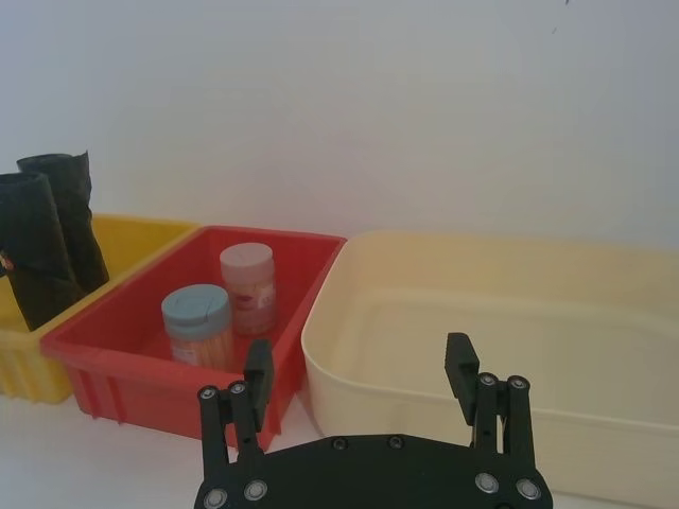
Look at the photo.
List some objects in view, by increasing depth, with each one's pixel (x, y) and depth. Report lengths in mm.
red plastic bin: [116, 355]; 285 mm
jar with blue lid: [196, 318]; 303 mm
black plastic roll: [34, 255]; 367 mm
jar with pink lid: [247, 268]; 382 mm
black plastic roll: [69, 176]; 416 mm
cream plastic bin: [593, 330]; 425 mm
yellow plastic bin: [127, 244]; 534 mm

